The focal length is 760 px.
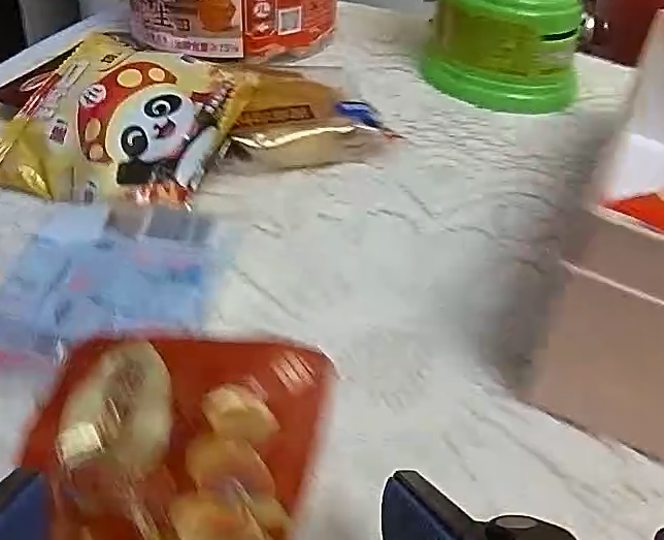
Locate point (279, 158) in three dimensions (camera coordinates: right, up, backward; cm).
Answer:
(-2.0, 4.5, -30.8)

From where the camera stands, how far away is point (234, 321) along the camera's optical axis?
0.797 feet

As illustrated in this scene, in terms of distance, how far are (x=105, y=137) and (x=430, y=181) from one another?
131mm

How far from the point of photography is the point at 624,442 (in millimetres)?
210

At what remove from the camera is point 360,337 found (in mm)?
240

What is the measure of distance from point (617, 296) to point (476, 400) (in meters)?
0.06

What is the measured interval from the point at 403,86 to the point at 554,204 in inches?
4.55

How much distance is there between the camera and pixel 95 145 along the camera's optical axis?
280 mm

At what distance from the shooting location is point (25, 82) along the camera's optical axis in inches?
13.95

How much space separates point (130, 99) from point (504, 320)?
0.16m

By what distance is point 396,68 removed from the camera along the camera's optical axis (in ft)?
1.31

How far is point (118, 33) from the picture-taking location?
429 mm

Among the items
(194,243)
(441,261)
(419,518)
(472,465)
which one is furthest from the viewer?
(441,261)

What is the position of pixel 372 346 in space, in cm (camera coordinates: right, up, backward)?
(1.3, -2.3, -23.7)

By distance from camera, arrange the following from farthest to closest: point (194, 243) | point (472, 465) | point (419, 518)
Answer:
point (194, 243) → point (472, 465) → point (419, 518)

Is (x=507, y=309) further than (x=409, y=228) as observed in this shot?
No

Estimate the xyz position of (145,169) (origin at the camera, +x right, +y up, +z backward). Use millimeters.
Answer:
(-67, 37, -275)

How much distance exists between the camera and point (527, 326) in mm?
247

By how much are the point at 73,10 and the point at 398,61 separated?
1.353ft

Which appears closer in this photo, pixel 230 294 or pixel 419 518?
pixel 419 518

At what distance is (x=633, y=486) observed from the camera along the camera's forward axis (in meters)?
0.20

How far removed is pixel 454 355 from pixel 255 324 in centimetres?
6.3

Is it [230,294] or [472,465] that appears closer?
[472,465]
